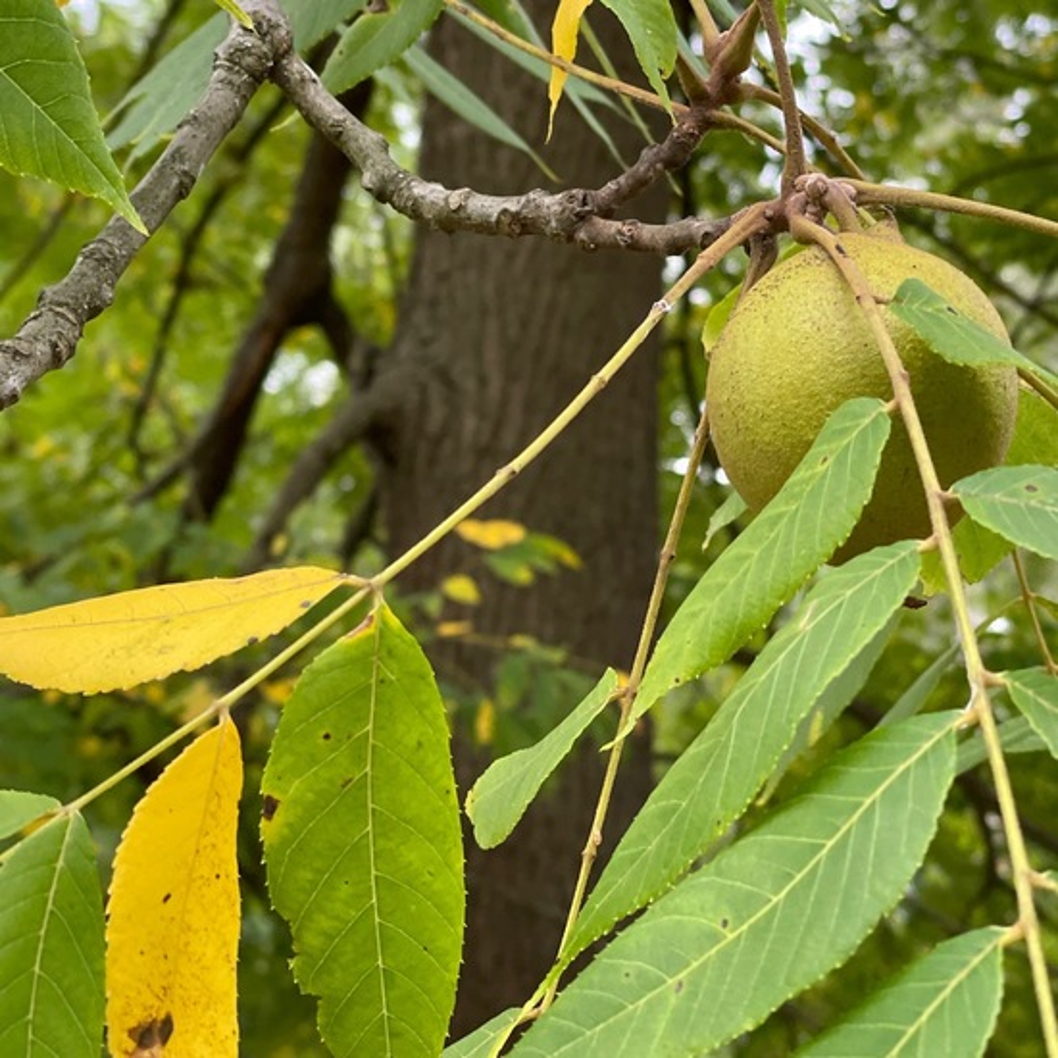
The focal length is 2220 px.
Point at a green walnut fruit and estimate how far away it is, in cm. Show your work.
Position in the image: (841, 364)
Opposite edges: (714, 349), (1014, 418)
Span in pixels = √((1014 - 714)² + (418 - 349)²) = 308 px
True span ≈ 6.0 cm
Distance = focal length · true span / span in pixels = 2220 · 6.0 / 308 = 43.2 cm
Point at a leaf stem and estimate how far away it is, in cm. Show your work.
Position in the image: (633, 687)
Opposite edges: (541, 1010), (703, 404)
Span in pixels = √((703 - 541)² + (1010 - 404)²) = 627 px
True span ≈ 12.6 cm
Distance = focal length · true span / span in pixels = 2220 · 12.6 / 627 = 44.6 cm
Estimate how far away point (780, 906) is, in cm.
33.8
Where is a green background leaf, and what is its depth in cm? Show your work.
Position in the image: (776, 551)
Opposite edges: (637, 712), (883, 404)
Span in pixels = √((883 - 637)² + (712 - 404)²) = 394 px
True span ≈ 6.8 cm
Distance = focal length · true span / span in pixels = 2220 · 6.8 / 394 = 38.3 cm
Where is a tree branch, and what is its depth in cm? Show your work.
Position in the image: (503, 208)
Opposite edges: (276, 81), (722, 231)
Span in pixels = √((722 - 276)² + (231 - 81)²) = 471 px
True span ≈ 10.3 cm
Distance = focal length · true span / span in pixels = 2220 · 10.3 / 471 = 48.5 cm
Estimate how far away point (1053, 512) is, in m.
0.376
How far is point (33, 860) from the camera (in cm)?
38.2
